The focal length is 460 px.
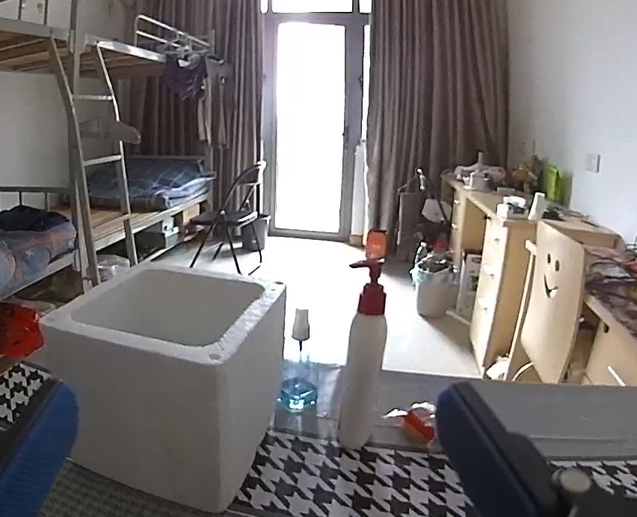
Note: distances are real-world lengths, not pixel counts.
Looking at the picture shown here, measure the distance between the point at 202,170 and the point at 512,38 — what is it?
2843 mm

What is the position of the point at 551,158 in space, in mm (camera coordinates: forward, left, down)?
(2571, -1480, -617)

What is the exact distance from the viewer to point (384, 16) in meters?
3.423

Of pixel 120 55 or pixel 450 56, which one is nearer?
pixel 120 55

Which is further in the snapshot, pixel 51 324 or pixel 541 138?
pixel 541 138

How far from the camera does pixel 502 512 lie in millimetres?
77

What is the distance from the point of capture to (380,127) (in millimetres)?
3681

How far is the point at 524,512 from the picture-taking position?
0.232ft

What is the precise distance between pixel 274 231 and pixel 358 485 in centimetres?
386.2

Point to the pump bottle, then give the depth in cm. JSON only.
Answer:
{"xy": [362, 368], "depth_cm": 42.7}

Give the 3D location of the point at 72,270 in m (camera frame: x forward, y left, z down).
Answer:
(2.057, 1.225, 0.059)

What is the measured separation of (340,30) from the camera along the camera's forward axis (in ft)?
12.021

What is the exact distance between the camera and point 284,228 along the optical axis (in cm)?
419.0

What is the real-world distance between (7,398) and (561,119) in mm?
2869

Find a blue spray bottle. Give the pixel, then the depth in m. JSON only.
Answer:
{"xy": [299, 374], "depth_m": 0.518}

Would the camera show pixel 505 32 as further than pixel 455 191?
Yes

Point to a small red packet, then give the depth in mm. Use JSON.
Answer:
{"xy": [419, 420], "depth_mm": 472}

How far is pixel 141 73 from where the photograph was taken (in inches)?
124.07

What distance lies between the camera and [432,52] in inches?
136.50

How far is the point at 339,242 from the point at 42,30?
301.2 cm
